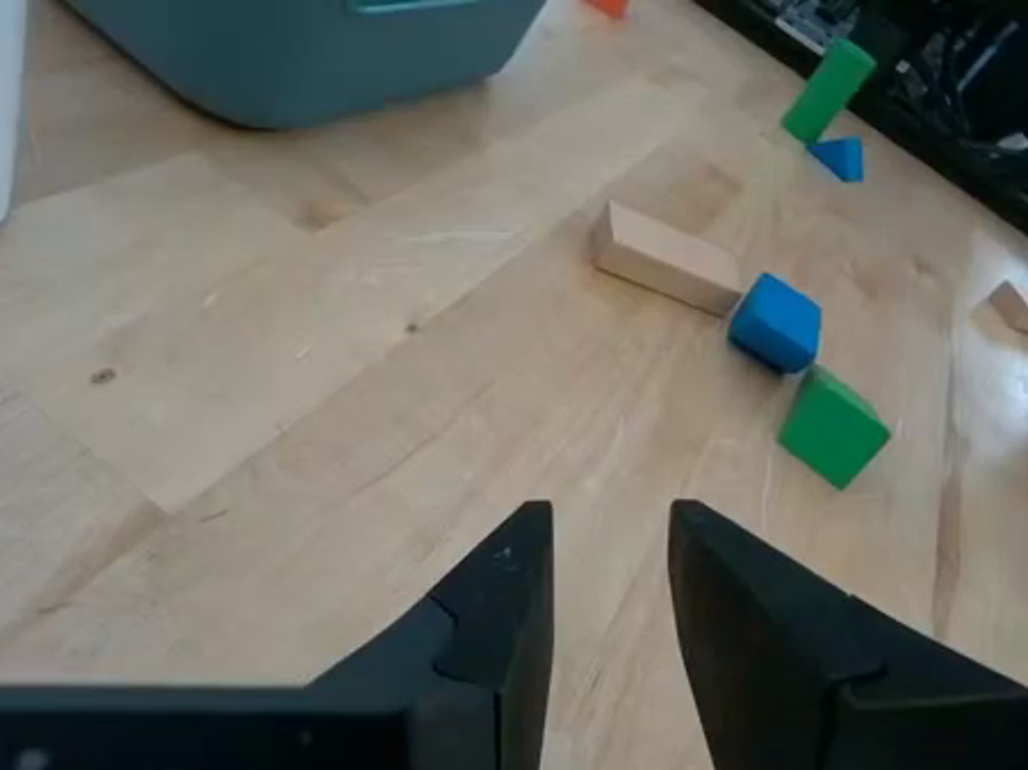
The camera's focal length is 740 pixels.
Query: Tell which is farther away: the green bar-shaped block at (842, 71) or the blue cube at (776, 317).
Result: green bar-shaped block
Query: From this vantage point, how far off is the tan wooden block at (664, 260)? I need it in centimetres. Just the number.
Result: 28.7
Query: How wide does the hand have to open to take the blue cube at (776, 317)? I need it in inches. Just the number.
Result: 1.3
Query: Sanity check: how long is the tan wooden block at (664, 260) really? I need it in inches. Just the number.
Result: 2.5
